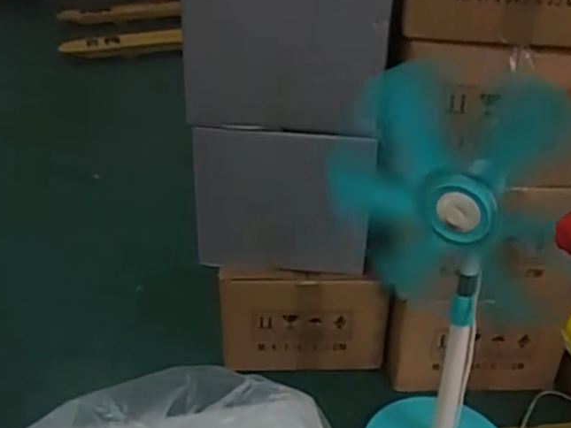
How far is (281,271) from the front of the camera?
1.349m

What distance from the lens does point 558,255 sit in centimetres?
119.1

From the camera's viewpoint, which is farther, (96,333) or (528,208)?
(96,333)

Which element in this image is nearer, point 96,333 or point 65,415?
point 65,415

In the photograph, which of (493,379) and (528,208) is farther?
(493,379)

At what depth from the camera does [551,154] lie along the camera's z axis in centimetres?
112.5

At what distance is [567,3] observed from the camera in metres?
1.001

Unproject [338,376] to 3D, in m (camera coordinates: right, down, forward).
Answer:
(0.115, 0.355, 1.454)

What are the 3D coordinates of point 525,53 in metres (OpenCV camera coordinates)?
(0.370, -0.247, 1.049)

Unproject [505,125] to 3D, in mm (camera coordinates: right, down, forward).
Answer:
(360, -144, 1107)

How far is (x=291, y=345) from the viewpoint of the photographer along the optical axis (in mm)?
1438

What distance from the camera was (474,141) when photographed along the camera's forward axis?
3.742ft

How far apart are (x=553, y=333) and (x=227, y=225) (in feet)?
2.774

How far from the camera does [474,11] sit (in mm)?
1032

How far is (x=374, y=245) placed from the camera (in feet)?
3.268

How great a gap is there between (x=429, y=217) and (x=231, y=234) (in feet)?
3.124

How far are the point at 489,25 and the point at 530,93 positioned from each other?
13.5 cm

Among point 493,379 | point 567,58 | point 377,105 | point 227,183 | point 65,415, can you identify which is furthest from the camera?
point 227,183

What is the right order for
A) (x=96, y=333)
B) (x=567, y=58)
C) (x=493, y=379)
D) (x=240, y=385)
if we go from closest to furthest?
(x=240, y=385)
(x=567, y=58)
(x=493, y=379)
(x=96, y=333)

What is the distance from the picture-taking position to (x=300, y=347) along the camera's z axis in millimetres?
1437

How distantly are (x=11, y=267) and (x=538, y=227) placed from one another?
1.648 meters

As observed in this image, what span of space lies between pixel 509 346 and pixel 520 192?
0.357 m

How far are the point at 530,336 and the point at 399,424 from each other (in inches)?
12.14
